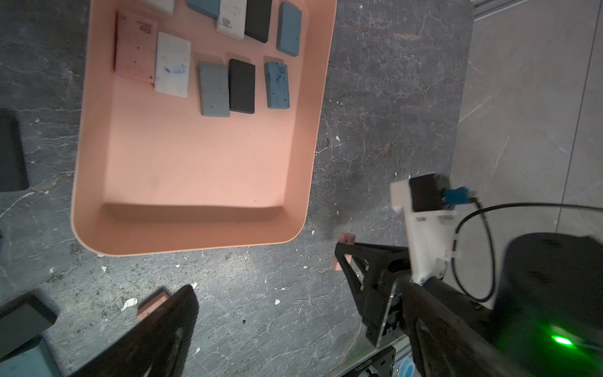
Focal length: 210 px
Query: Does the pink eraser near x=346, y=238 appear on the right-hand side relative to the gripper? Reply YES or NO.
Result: YES
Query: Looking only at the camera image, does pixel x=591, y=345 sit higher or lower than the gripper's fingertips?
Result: lower
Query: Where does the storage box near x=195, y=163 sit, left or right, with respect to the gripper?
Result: left
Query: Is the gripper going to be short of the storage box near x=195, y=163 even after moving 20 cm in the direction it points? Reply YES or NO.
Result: NO
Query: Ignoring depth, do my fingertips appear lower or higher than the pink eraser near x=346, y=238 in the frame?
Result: lower
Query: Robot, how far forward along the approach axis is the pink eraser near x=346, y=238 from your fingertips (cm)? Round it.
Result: approx. 14 cm
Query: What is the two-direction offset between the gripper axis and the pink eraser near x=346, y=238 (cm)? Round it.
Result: right: 6 cm and down: 9 cm
